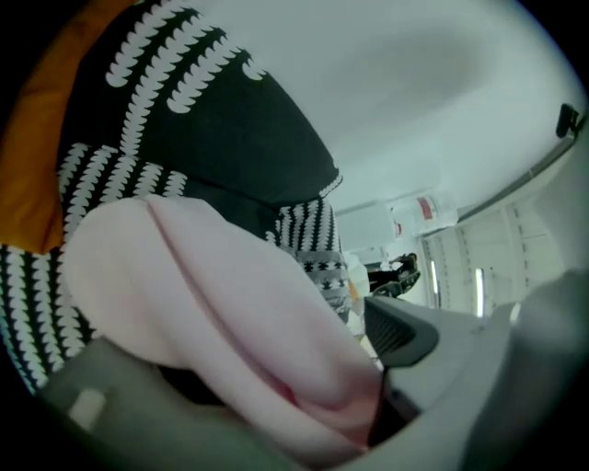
(1) Checking: how far is pixel (414, 136) from my camera right now? Roughly is fine.
Solution: 16 inches
(2) how far away is pixel (284, 192) from the camera in this shot
Roughly is fine.
Solution: 21 inches
(3) Roughly how much farther back than pixel (225, 123) is pixel (254, 189)? Roughly is fine.
Solution: 9 inches
(4) If I drew a straight line from pixel (352, 140) to pixel (254, 189), how long would it be? Roughly is fine.
Solution: 16 inches
(5) Given pixel (292, 171) and pixel (400, 158), return the one closer to the camera.
Solution: Pixel (292, 171)
(6) In this picture, how far from the camera is pixel (352, 140)? Roughly is fine.
Solution: 17 inches
